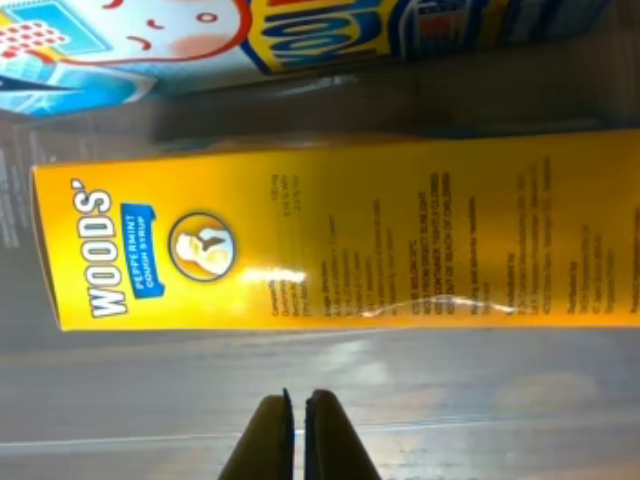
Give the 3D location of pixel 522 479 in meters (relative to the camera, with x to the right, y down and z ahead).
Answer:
(0.064, 0.075, 0.190)

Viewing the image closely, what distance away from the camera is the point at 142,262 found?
117mm

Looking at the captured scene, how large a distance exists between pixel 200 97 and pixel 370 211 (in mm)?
98

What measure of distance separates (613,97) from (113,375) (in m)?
0.185

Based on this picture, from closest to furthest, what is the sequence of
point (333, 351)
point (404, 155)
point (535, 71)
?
point (404, 155) → point (535, 71) → point (333, 351)

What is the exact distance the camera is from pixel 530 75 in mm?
172

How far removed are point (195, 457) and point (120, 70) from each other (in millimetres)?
135

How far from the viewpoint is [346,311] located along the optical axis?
0.116 m

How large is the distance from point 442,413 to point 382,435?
21mm

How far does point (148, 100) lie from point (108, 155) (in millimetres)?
24

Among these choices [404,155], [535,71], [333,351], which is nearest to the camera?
[404,155]

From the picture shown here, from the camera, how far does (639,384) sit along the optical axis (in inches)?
7.11

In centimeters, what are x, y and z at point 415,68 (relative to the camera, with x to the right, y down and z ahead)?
(2.8, -5.1, 17.4)

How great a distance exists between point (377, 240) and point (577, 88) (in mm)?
97

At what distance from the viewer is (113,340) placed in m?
0.206

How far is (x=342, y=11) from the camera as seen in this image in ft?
0.393

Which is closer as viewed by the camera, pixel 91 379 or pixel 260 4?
pixel 260 4

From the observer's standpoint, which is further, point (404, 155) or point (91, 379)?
point (91, 379)

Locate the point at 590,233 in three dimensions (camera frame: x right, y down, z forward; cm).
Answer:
(4.8, -0.1, 10.7)

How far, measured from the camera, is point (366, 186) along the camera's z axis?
0.109 metres

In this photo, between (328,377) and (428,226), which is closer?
(428,226)

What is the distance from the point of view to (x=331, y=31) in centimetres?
13.3

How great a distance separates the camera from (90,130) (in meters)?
0.196
